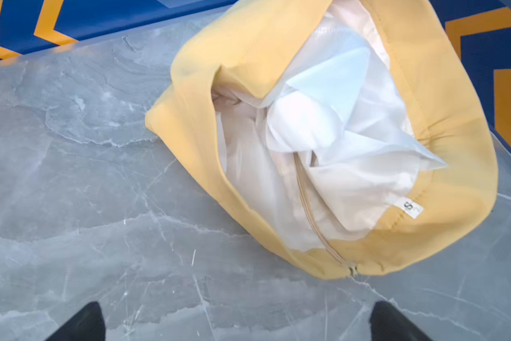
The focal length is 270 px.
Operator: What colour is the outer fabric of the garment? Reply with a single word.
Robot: Yellow
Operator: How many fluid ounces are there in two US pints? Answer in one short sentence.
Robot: There are 32 US fluid ounces in two US pints.
Operator: the 3d offset from hand to the cloth at x=236, y=62 in hand frame
(Unit: centimeters) Return JSON. Count left and up and forward as positive.
Robot: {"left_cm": -0.2, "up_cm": 5.4, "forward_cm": 16.5}
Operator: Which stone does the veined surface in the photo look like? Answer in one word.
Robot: Marble
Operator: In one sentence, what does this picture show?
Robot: A crumpled yellow garment with a white lining, a zip and a small size tag lies on a grey marble-look surface, with a blue and orange pattern along the top edge.
